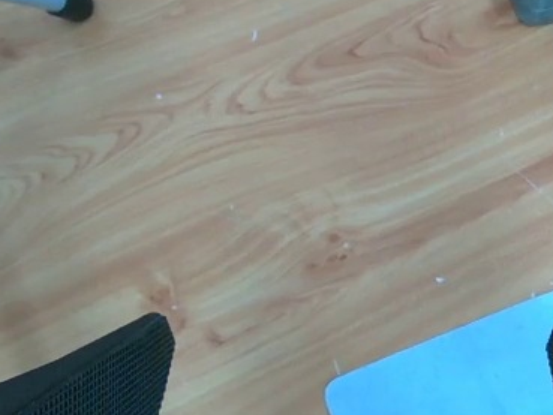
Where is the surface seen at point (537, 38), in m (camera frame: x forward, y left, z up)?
(0.359, -0.149, 0.097)

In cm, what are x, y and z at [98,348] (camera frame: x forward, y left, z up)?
(12.1, 3.2, -2.6)

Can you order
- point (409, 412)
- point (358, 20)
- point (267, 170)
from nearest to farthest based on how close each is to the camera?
1. point (409, 412)
2. point (267, 170)
3. point (358, 20)

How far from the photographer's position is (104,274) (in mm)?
343

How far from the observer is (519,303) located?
0.311m

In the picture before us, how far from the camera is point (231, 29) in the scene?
0.383 m

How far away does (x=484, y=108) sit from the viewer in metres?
0.349

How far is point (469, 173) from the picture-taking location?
337mm

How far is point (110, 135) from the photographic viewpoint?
0.369m

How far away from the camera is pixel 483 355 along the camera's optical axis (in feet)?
0.999

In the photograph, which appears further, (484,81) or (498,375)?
(484,81)

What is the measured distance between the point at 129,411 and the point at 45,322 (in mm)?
230

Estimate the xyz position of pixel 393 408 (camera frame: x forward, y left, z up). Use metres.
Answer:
(0.302, -0.056, -0.097)

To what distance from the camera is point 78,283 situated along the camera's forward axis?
1.125 feet

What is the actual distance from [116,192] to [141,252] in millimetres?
37

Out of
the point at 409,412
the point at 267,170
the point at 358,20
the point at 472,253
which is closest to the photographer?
the point at 409,412

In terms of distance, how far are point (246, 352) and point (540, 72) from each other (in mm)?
222

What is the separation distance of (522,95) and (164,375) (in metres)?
0.276

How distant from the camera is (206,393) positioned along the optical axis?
0.316 metres

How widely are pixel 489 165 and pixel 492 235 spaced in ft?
0.129

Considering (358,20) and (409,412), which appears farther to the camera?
(358,20)

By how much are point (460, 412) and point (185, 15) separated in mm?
267

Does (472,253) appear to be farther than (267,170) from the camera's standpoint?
No
